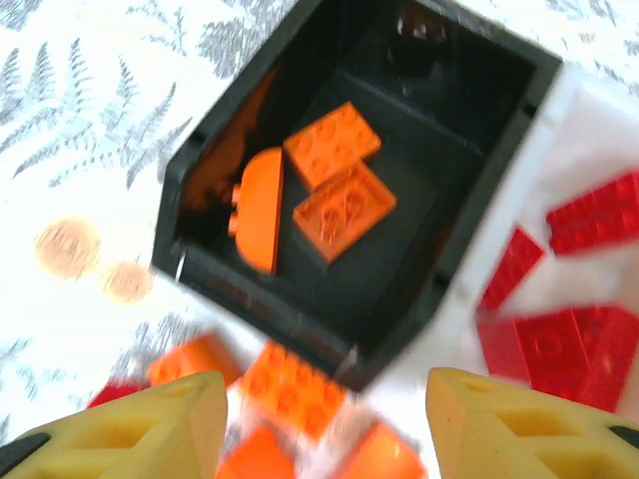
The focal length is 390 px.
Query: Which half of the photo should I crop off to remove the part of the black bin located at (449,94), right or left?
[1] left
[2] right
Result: [2] right
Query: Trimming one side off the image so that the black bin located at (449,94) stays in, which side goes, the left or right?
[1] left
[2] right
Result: [1] left
